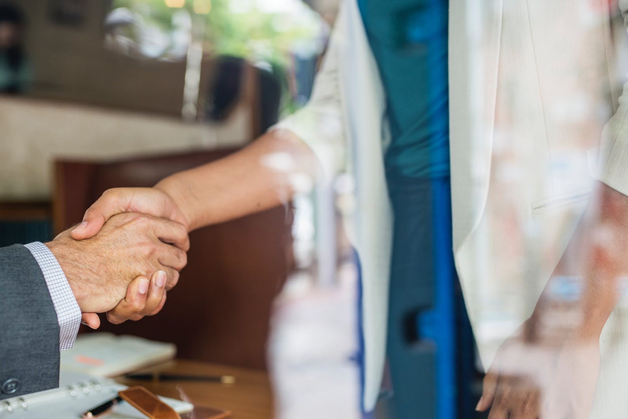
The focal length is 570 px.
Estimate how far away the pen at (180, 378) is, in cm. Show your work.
Edges: (125, 375), (235, 380)
Physical size across the line of sight ≈ 17.7 cm
Size in the image = √((235 - 125)² + (380 - 375)²) = 110 px
Distance from the camera = focal length × physical size / size in the image = 570 × 17.7 / 110 = 91.7 cm
